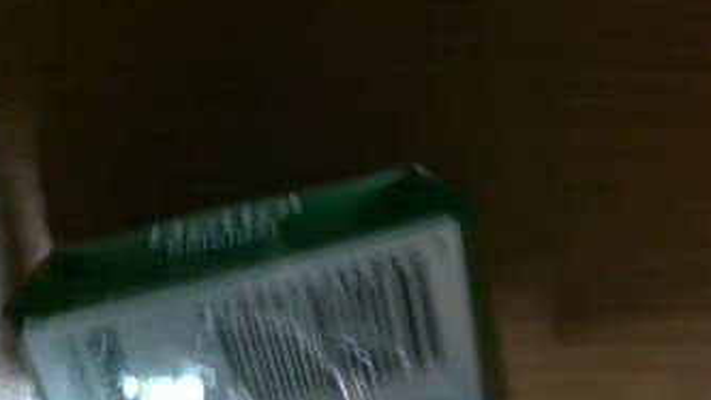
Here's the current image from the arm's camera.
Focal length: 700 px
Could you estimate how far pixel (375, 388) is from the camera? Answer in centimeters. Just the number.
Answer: 8.5
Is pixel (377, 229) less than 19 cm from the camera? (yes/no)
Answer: yes
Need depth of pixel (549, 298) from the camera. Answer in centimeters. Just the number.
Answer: 11.8
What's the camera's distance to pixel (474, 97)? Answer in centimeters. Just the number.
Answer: 10.5
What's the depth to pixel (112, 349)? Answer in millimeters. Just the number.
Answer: 77
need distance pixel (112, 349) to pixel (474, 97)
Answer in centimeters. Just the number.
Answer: 6.2
